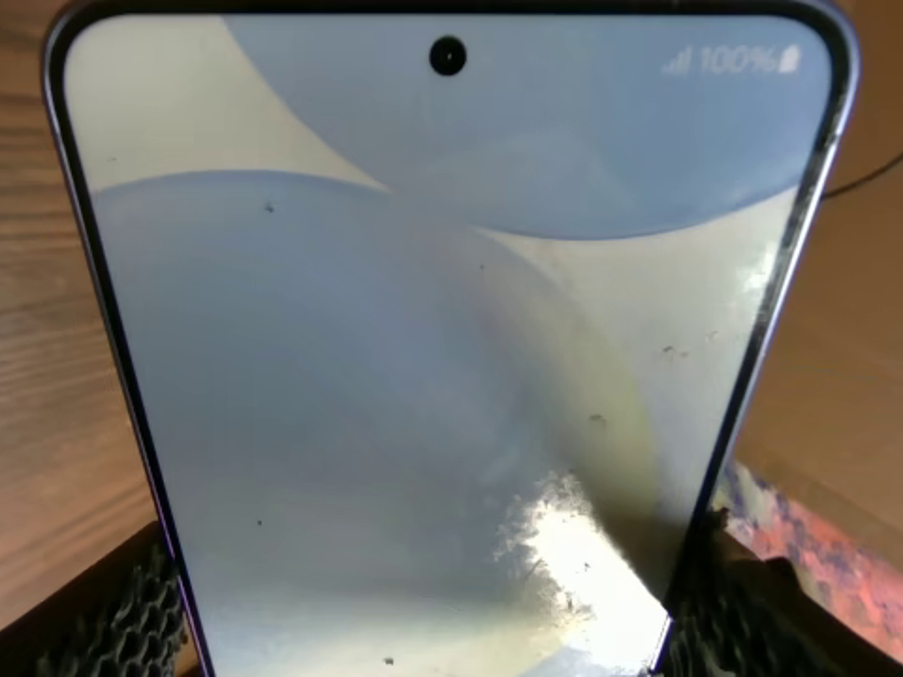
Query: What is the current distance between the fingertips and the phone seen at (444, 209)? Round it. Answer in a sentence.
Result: The separation between the fingertips and the phone seen at (444, 209) measures 6 centimeters.
